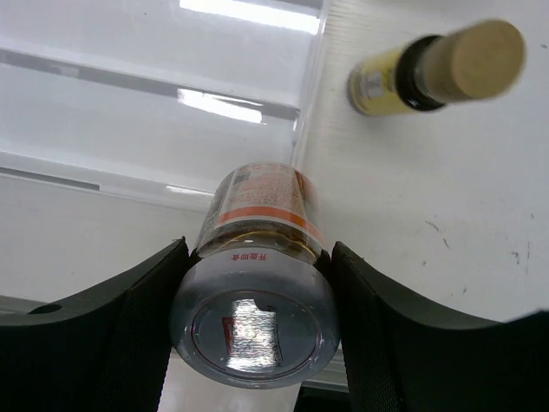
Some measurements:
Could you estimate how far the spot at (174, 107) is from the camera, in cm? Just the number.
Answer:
26.7
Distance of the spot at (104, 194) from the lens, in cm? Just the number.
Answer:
29.2
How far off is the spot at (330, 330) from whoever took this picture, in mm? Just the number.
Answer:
104
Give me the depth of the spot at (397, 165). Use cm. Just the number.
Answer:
28.6
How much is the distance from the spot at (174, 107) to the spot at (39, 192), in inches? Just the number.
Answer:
5.6
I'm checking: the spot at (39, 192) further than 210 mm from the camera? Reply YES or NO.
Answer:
YES.
